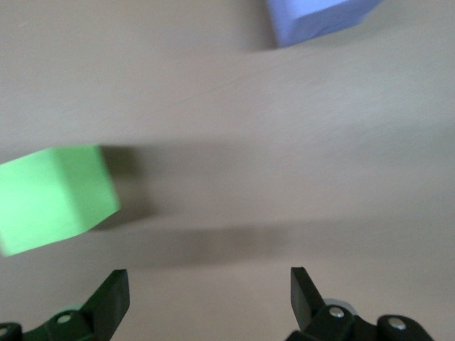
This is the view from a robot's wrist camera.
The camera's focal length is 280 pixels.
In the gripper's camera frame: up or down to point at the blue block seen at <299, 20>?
up
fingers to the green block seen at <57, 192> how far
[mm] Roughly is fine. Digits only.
109
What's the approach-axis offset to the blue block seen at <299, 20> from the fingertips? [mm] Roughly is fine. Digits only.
24
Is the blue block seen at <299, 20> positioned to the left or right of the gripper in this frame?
right
